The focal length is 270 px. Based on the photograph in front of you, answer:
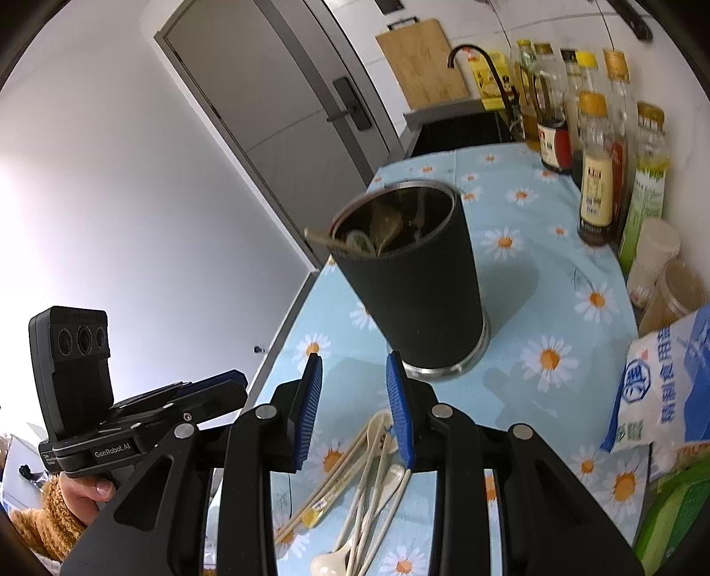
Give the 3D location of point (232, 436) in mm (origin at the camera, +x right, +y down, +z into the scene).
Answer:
(-34, 40, 64)

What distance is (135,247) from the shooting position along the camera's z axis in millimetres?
965

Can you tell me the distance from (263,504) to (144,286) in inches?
53.57

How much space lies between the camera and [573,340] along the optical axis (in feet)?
0.68

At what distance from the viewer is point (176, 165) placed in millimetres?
1117

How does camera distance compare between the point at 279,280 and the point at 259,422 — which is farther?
the point at 279,280

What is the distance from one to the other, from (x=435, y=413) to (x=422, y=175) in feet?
1.97

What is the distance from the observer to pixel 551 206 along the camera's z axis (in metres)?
0.33

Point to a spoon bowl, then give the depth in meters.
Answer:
(373, 430), 0.246 meters

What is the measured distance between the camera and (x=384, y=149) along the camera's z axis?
3.767 ft

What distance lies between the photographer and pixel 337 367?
329 mm

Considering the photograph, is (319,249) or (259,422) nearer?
(259,422)

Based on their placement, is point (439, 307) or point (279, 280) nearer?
point (439, 307)

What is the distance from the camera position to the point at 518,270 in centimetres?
29.6

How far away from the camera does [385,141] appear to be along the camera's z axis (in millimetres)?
1111

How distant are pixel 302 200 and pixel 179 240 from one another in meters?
0.76

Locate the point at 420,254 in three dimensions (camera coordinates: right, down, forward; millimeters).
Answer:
(41, -24, 161)

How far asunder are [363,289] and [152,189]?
1397 millimetres
